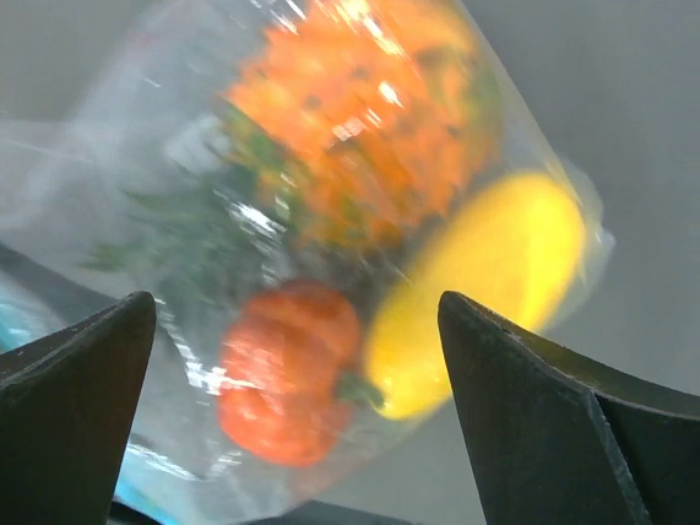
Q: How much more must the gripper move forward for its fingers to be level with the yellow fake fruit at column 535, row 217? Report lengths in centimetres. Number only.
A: 4.9
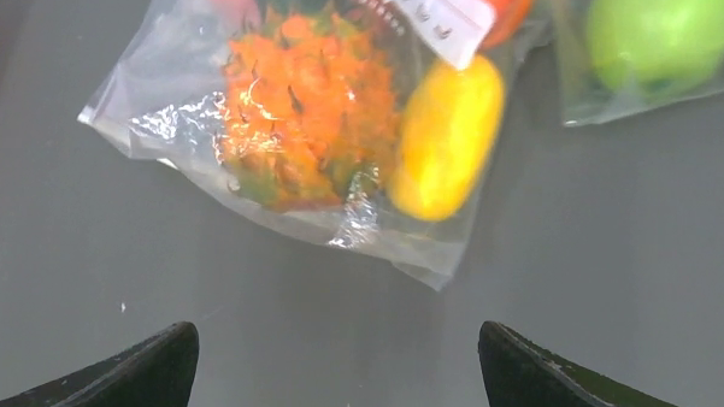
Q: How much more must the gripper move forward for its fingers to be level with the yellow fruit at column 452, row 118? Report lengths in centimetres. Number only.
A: 15.0
